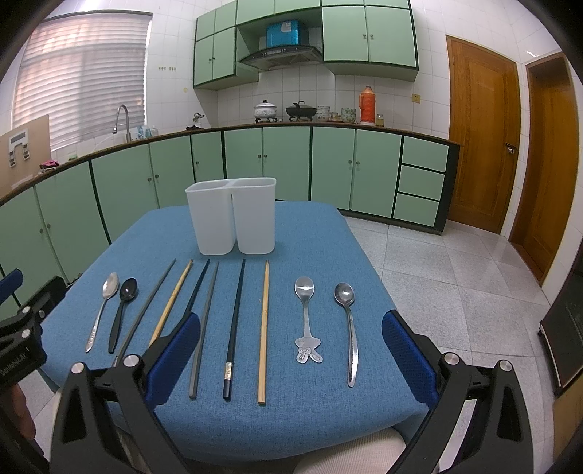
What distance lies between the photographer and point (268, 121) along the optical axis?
2017mm

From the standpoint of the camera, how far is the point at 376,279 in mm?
331

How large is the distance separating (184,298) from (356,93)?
235.5cm

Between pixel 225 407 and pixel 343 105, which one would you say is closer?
pixel 225 407

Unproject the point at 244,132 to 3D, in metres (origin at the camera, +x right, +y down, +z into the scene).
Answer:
(-0.451, -1.114, 1.918)

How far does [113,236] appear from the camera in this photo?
1.224 metres

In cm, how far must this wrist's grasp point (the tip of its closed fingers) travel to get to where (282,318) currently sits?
14.5

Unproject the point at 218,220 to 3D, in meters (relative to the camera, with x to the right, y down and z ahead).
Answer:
(-0.122, -0.046, 0.361)

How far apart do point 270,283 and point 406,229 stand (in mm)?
1733

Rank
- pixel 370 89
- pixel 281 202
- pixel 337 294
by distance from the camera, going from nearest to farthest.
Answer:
pixel 337 294
pixel 281 202
pixel 370 89

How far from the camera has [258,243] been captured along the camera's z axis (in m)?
0.385

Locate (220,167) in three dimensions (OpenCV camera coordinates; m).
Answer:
(-0.737, -0.848, 2.152)

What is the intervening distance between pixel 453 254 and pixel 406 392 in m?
1.631

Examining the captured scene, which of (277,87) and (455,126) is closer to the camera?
(455,126)

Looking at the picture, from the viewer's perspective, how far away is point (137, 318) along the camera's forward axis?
239mm

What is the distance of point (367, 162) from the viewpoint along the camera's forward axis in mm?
1609

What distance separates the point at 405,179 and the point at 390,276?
85.9 centimetres

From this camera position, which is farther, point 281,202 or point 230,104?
point 230,104

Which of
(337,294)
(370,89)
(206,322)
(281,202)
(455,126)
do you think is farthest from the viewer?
(455,126)

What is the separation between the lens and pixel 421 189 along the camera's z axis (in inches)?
59.66

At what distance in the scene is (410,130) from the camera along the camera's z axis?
174.9 cm

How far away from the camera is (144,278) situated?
32.5cm

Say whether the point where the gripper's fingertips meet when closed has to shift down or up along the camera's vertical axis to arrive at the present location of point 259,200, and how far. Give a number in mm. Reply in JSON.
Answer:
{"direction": "up", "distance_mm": 111}

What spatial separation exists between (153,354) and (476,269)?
5.830 feet

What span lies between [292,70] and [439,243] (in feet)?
7.522

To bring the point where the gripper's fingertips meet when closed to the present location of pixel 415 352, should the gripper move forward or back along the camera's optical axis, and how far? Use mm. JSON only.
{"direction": "back", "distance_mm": 57}

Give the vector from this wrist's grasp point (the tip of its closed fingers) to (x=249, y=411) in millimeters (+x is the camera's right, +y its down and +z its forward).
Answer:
(-39, 110, 31)
